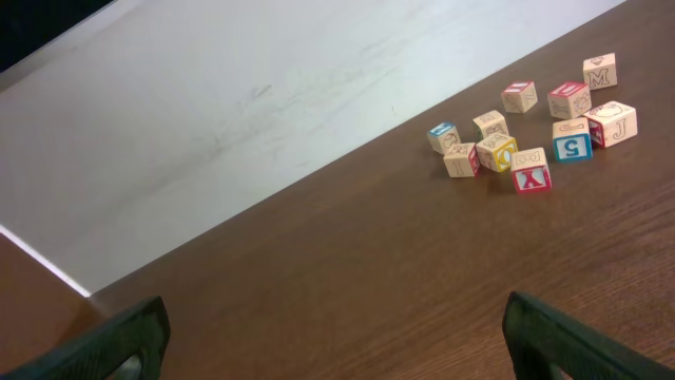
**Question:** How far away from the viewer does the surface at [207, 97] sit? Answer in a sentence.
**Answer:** The distance between the camera and the surface at [207, 97] comes out to 553 mm.

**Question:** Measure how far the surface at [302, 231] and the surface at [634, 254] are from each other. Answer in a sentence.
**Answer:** A string stretched from the surface at [302, 231] to the surface at [634, 254] would measure 360 mm.

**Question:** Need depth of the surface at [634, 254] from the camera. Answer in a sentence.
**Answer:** The surface at [634, 254] sits 243 mm from the camera.

